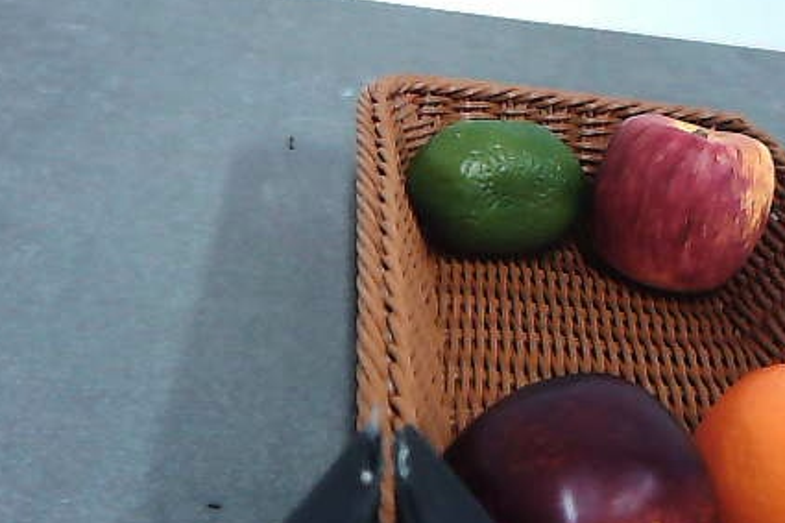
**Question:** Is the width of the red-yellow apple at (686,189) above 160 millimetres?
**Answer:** no

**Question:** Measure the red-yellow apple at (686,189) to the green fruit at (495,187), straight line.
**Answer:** Around 74 millimetres, point to point.

